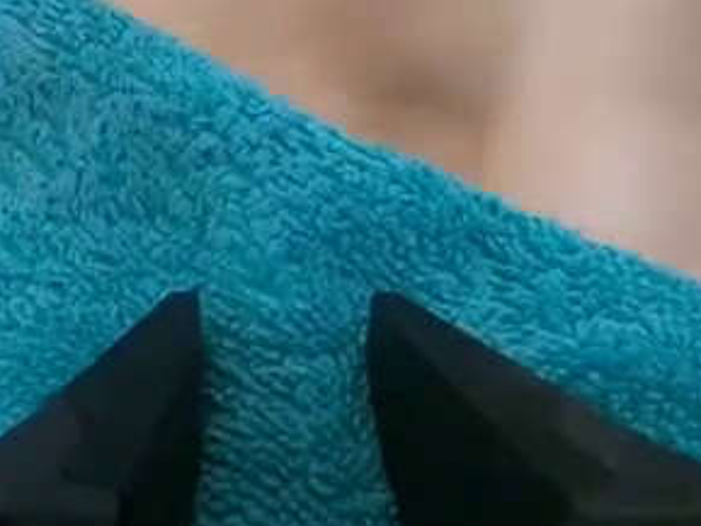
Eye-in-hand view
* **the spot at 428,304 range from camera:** 12.4 cm
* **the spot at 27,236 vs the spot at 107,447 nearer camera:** The spot at 107,447
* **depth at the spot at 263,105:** 13.5 cm
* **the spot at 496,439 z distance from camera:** 7.5 cm
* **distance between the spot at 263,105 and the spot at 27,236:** 4.7 cm
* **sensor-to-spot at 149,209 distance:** 13.1 cm
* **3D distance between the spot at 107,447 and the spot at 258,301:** 5.8 cm
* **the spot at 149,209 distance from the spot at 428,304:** 4.9 cm
